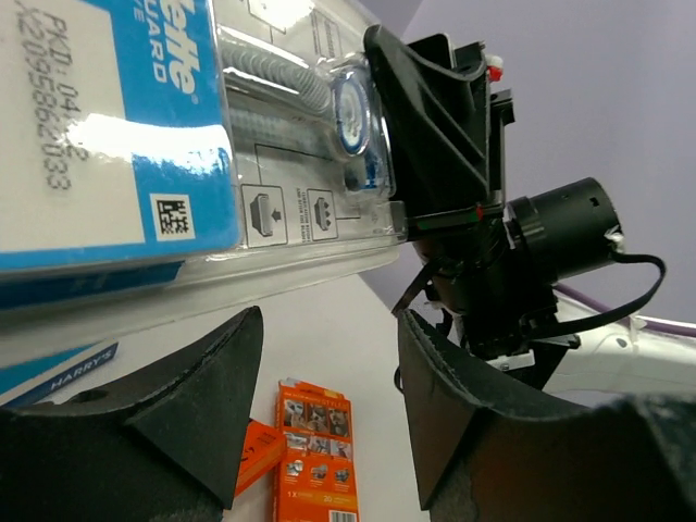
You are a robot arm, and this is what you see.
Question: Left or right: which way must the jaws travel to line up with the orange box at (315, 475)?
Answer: left

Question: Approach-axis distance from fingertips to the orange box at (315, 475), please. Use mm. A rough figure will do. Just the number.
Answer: 44

